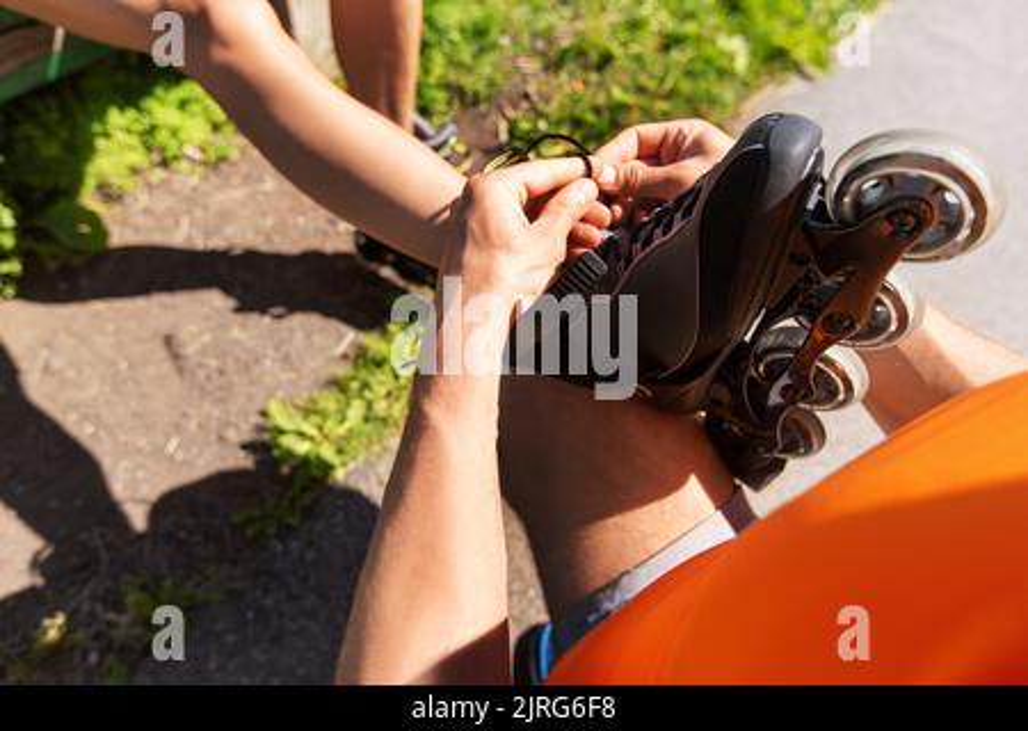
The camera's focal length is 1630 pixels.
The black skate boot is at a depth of 94.3 centimetres.
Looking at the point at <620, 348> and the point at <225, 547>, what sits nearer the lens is the point at <620, 348>.
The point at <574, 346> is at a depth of 96.7 centimetres.
